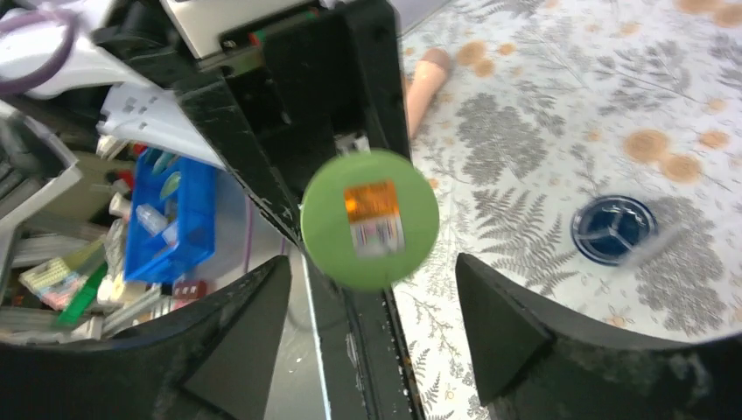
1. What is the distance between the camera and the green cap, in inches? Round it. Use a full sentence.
The z-distance from the camera to the green cap is 6 inches.
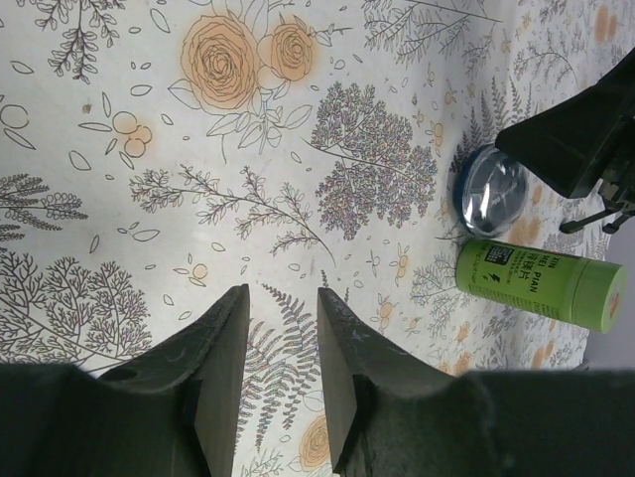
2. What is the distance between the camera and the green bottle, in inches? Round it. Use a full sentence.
The z-distance from the camera to the green bottle is 12 inches.
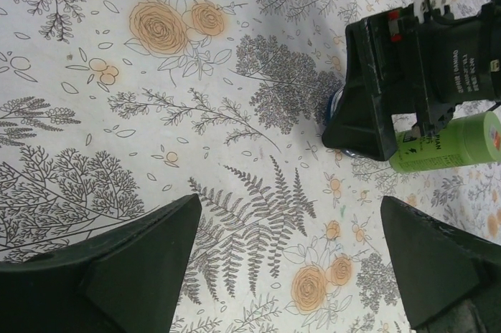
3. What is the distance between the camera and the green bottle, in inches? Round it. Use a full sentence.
The z-distance from the camera to the green bottle is 11 inches.
